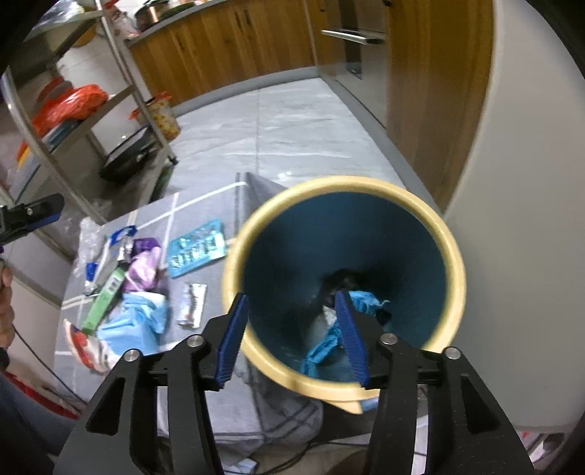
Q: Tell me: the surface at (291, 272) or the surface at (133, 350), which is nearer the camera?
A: the surface at (133, 350)
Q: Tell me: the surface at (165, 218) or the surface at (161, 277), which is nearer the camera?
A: the surface at (161, 277)
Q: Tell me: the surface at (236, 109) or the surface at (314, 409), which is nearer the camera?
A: the surface at (314, 409)
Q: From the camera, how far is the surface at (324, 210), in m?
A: 0.31m
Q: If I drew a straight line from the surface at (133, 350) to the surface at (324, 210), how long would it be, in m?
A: 0.28m
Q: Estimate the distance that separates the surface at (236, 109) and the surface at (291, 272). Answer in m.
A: 1.21m
